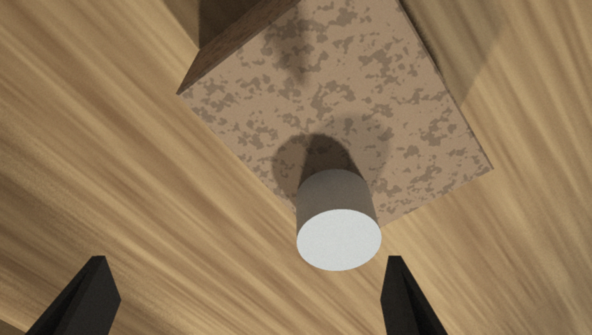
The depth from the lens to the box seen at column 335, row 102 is 0.125 m.
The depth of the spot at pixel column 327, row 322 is 0.251 m.
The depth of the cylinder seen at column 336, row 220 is 0.125 m.
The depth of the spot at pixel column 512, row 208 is 0.203 m.
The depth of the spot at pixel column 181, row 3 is 0.147 m.
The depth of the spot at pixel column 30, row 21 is 0.150 m.
